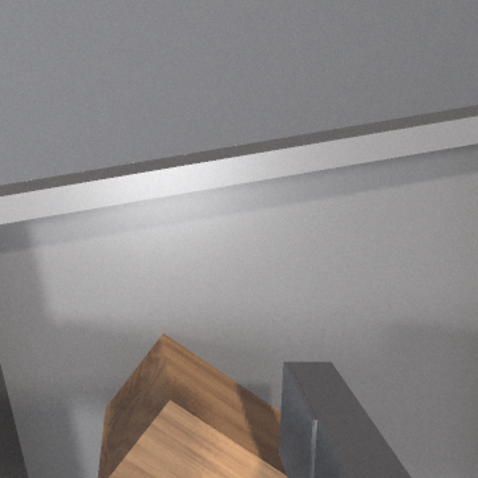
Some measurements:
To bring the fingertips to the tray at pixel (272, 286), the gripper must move 4.0 centimeters to the right, 1.4 centimeters up and 3.7 centimeters forward.
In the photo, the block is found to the right of the gripper.
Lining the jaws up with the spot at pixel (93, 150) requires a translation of 0.5 centimeters to the left and 4.9 centimeters up.
